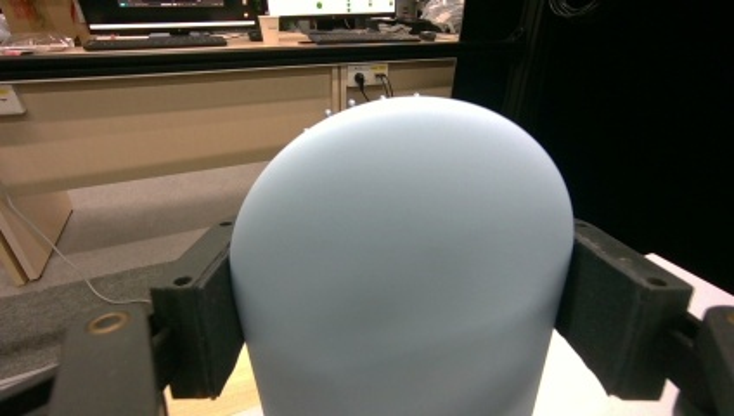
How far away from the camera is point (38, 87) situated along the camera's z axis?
1143 millimetres

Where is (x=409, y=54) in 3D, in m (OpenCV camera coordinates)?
(0.126, -0.435, 1.065)

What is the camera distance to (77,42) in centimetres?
130.5

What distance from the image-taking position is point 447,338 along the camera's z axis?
0.07m

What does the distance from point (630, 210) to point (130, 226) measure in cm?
198.2

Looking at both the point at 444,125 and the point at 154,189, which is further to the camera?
the point at 154,189

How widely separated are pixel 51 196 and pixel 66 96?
675 mm

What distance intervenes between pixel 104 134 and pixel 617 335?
1.56 meters

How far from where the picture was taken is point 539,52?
1107mm

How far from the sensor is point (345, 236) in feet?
0.23

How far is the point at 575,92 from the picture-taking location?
3.564 feet

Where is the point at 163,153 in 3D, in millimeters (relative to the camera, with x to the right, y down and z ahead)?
(-755, -203, 1397)

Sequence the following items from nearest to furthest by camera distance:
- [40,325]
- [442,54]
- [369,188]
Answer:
[369,188], [442,54], [40,325]

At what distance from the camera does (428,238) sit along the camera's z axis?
2.82 inches

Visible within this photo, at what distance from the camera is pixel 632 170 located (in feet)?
3.31

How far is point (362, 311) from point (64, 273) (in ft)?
6.01

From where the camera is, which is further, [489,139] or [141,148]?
[141,148]

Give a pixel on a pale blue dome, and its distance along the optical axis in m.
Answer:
[399, 260], 0.072 m
